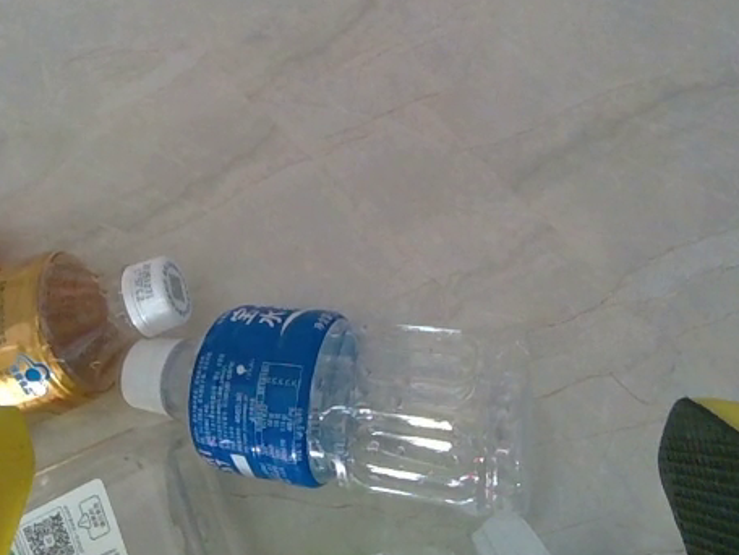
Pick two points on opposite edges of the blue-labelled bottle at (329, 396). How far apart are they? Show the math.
Physical size: about 6.1 cm
Edges: (316, 486), (342, 315)
Apparent size = sqrt((342 - 316)^2 + (486 - 315)^2) = 173 px
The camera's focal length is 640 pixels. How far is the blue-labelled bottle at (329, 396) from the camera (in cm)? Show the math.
Distance from the camera = focal length * physical size / apparent size = 640 * 6.1 / 173 = 22.6 cm
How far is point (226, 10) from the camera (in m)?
0.342
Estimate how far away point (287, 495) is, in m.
0.265
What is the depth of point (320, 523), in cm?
26.1
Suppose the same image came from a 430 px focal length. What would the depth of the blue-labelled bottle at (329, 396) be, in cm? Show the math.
Distance from the camera = focal length * physical size / apparent size = 430 * 6.1 / 173 = 15.2 cm
